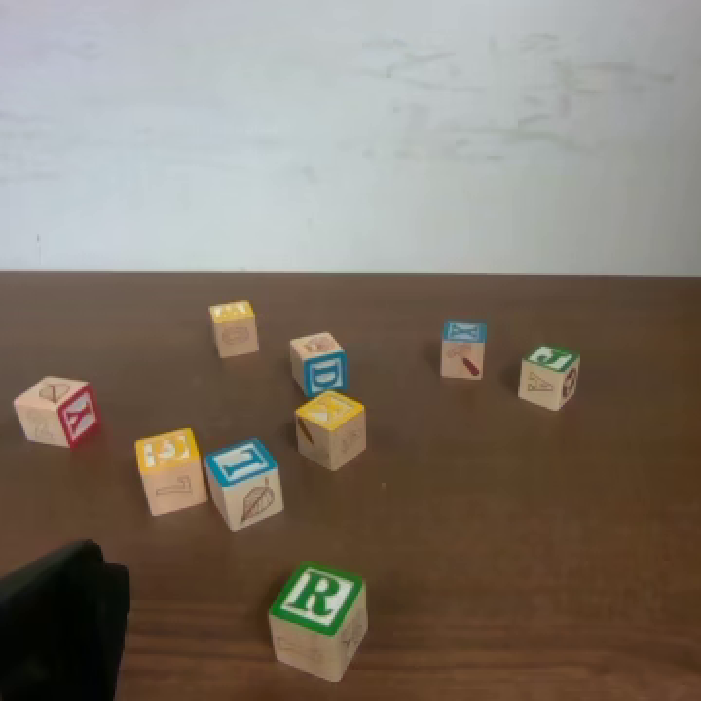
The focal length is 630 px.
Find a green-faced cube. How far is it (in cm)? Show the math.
Position in the image: (318, 614)
Opposite edges: (275, 602), (362, 636)
Size in the image = √((362 - 275)² + (636 - 602)²) = 93 px
Physical size ≈ 4.0 cm
Depth = focal length × physical size / size in the image = 630 × 4.0 / 93 = 27.1 cm
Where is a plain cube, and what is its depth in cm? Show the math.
Position in the image: (59, 415)
Opposite edges: (45, 377), (71, 445)
Size in the image = √((71 - 45)² + (445 - 377)²) = 73 px
Physical size ≈ 4.5 cm
Depth = focal length × physical size / size in the image = 630 × 4.5 / 73 = 38.8 cm
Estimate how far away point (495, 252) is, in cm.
62.1
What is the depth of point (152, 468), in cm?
32.6
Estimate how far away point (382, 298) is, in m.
0.58
